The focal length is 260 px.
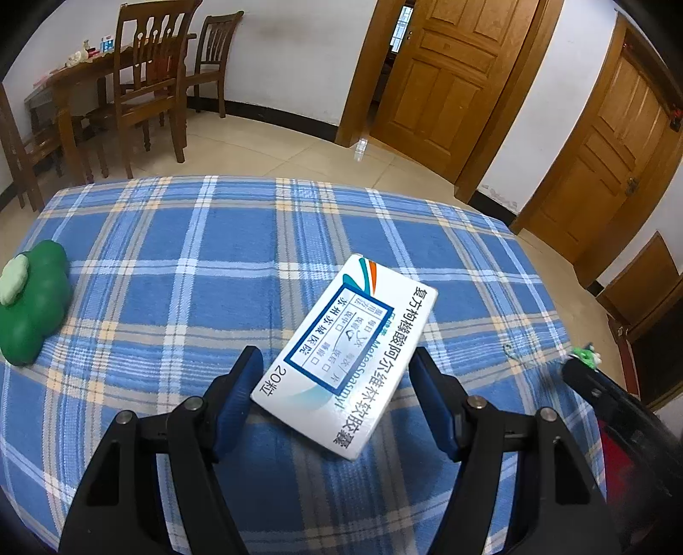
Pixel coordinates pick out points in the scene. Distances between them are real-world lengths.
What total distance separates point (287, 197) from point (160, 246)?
0.109 metres

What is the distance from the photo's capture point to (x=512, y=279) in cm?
21.7

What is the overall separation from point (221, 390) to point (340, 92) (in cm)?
179.0

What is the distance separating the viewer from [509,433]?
60mm

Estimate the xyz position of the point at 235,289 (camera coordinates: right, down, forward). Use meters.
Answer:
(-0.060, 0.004, 0.145)

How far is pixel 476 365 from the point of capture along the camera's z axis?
149mm

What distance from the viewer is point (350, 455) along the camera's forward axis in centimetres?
8.2

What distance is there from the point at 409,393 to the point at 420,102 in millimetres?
1975

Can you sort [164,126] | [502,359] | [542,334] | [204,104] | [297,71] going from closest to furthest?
[502,359] → [542,334] → [297,71] → [164,126] → [204,104]

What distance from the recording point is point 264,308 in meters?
0.141

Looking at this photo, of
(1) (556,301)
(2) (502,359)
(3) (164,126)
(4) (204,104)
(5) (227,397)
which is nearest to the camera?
(5) (227,397)

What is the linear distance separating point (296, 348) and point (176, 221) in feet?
0.456

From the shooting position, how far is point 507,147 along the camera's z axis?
1171 millimetres

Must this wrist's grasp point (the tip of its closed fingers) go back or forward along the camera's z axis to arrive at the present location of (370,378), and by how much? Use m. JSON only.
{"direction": "back", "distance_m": 0.032}

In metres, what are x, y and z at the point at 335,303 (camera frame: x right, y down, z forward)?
(-0.001, 0.009, 0.119)

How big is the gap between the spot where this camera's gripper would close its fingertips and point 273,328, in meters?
0.036

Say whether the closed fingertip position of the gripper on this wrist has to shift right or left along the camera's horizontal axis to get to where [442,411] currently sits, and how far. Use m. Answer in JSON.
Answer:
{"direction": "right", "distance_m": 0.035}

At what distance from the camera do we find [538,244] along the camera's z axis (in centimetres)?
155.5

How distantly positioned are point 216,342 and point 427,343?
12.1cm

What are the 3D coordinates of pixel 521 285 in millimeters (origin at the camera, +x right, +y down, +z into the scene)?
(183, 3, 216)

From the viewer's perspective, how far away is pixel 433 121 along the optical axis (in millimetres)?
1512

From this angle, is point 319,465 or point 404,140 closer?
point 319,465

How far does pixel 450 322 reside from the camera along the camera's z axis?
0.544 ft

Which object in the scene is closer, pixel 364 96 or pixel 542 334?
pixel 542 334

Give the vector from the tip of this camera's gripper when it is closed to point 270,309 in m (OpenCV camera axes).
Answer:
(-0.037, -0.020, 0.012)

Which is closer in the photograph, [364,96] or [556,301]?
[556,301]

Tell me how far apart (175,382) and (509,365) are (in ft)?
0.684
